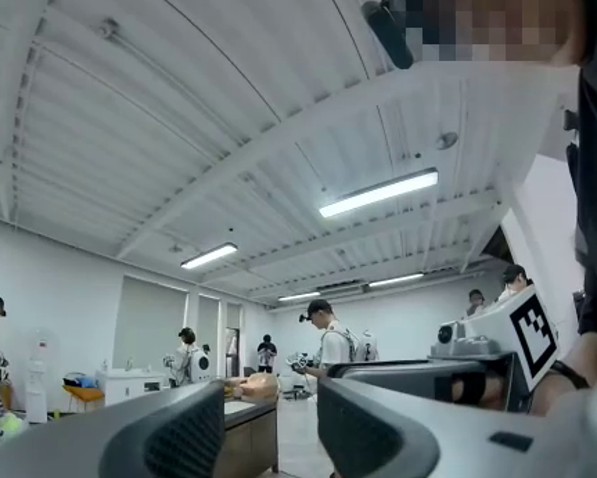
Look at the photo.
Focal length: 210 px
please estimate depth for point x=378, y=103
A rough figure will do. around 1.3 metres
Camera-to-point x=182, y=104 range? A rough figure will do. around 1.3 metres
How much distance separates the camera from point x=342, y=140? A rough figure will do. around 1.8 metres
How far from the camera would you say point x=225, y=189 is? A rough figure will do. around 2.2 metres
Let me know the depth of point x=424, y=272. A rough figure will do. around 4.4 metres
